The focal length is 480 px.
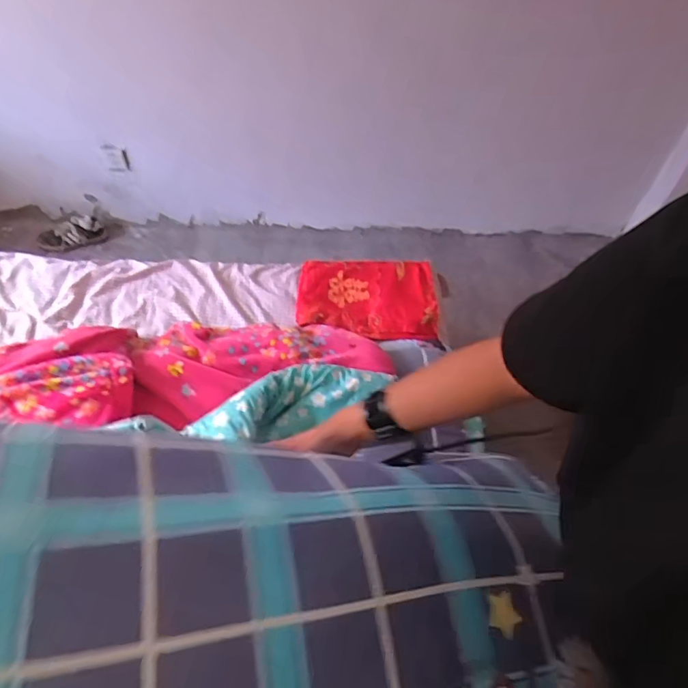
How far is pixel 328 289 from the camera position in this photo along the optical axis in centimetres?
123.7

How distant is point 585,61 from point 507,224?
1.087 meters

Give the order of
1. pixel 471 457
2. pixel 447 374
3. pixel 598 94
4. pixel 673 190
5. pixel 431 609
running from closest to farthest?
pixel 431 609 → pixel 447 374 → pixel 471 457 → pixel 598 94 → pixel 673 190

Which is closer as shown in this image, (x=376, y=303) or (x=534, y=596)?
(x=534, y=596)

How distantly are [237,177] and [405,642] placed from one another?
176.2 cm

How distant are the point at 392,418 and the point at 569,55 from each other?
0.810 meters

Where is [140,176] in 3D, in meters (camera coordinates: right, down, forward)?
(-0.780, -0.644, 1.849)

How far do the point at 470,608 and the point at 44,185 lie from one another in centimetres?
215.2

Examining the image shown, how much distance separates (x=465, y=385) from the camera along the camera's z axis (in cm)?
47.5

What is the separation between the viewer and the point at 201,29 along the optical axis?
1212 mm

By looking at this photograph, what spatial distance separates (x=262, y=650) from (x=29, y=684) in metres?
0.128

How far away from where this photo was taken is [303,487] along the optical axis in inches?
19.64

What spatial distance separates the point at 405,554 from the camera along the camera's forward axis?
1.348 ft

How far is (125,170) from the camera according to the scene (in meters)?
1.831

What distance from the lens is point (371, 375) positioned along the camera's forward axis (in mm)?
910

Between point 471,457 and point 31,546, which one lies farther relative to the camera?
point 471,457

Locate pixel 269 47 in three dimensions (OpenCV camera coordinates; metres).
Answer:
(-0.183, -0.735, 1.193)

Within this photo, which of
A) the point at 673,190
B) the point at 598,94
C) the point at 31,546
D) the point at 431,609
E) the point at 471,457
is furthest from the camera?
the point at 673,190

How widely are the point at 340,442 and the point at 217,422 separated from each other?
31.6cm

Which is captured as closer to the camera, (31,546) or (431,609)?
(31,546)

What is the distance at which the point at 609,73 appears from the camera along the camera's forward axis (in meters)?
1.025

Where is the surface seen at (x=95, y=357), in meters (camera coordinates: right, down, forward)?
(-0.455, 0.024, 0.882)

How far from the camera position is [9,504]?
30.3 centimetres
